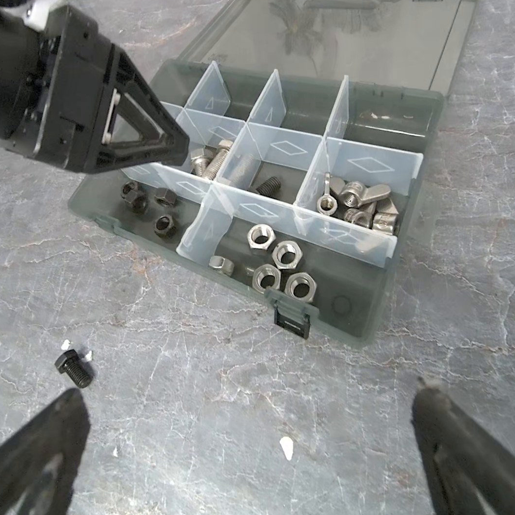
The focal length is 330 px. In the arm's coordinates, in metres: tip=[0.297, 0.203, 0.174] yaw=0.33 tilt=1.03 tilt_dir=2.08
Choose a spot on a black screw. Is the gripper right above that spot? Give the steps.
Black screw: pixel (69, 366)
Going straight down, the gripper lands at: (314, 426)
Error right in the image: about -0.207 m
Error up in the image: about 0.041 m
Image right, in the arm's axes = (cos(yaw), sin(yaw)) = (cos(0.33), sin(0.33)) = (0.946, 0.324)
Image up, in the arm's axes = (-sin(yaw), cos(yaw)) = (-0.324, 0.946)
Move = error right * image right + error up * image up = -0.207 * (0.946, 0.324) + 0.041 * (-0.324, 0.946) = (-0.209, -0.028) m
Target = tip + move = (0.297, 0.203) + (-0.209, -0.028) = (0.088, 0.175) m
Distance to move = sqrt((-0.209)^2 + (-0.028)^2) = 0.211 m
Lined up (within 0.02 m)? 0.211 >= 0.02, so no
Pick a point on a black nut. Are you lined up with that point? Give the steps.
Black nut: pixel (167, 199)
Going straight down, the gripper lands at: (314, 426)
Error right in the image: about -0.126 m
Error up in the image: about 0.185 m
Image right, in the arm's axes = (cos(yaw), sin(yaw)) = (cos(0.33), sin(0.33)) = (0.946, 0.324)
Image up, in the arm's axes = (-sin(yaw), cos(yaw)) = (-0.324, 0.946)
Move = error right * image right + error up * image up = -0.126 * (0.946, 0.324) + 0.185 * (-0.324, 0.946) = (-0.179, 0.134) m
Target = tip + move = (0.297, 0.203) + (-0.179, 0.134) = (0.118, 0.337) m
Distance to move = sqrt((-0.179)^2 + 0.134^2) = 0.224 m
Lined up (within 0.02 m)? 0.224 >= 0.02, so no
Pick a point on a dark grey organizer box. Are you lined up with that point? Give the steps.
Dark grey organizer box: pixel (342, 50)
Going straight down, the gripper lands at: (314, 426)
Error right in the image: about 0.067 m
Error up in the image: about 0.351 m
Image right, in the arm's axes = (cos(yaw), sin(yaw)) = (cos(0.33), sin(0.33)) = (0.946, 0.324)
Image up, in the arm's axes = (-sin(yaw), cos(yaw)) = (-0.324, 0.946)
Move = error right * image right + error up * image up = 0.067 * (0.946, 0.324) + 0.351 * (-0.324, 0.946) = (-0.050, 0.354) m
Target = tip + move = (0.297, 0.203) + (-0.050, 0.354) = (0.247, 0.557) m
Distance to move = sqrt((-0.050)^2 + 0.354^2) = 0.358 m
Lined up (within 0.02 m)? 0.358 >= 0.02, so no
